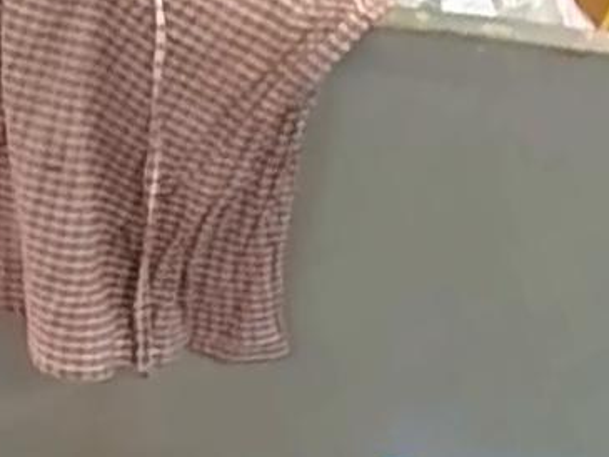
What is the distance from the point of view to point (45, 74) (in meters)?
0.663

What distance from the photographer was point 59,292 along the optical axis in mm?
702

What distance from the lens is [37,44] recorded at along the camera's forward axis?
2.150 ft

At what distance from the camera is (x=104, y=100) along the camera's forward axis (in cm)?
67.4

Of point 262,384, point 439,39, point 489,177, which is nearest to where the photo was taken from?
point 439,39

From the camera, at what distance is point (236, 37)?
645mm

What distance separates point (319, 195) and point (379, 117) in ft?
0.268

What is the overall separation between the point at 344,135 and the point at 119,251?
16.2 centimetres

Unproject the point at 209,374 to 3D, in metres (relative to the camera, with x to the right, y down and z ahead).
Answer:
(-0.071, 0.109, 0.865)

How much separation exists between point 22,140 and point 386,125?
0.693 feet

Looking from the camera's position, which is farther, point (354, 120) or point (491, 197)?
point (491, 197)

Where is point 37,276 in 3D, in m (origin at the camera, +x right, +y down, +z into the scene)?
(-0.162, 0.028, 0.696)

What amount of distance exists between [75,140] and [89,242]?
6.7 cm

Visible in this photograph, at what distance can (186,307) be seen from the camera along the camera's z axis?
2.468 feet

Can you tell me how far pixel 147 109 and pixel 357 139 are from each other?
0.404 ft

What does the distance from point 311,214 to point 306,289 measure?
0.077m

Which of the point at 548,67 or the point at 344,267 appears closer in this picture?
the point at 548,67

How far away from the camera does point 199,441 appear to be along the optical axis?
0.917m

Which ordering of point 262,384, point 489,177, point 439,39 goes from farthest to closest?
point 262,384
point 489,177
point 439,39

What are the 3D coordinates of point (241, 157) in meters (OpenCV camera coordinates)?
(-0.037, -0.041, 0.681)

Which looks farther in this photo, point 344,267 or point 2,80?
point 344,267

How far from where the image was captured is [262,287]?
0.741 metres

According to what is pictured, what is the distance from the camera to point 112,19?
2.144ft
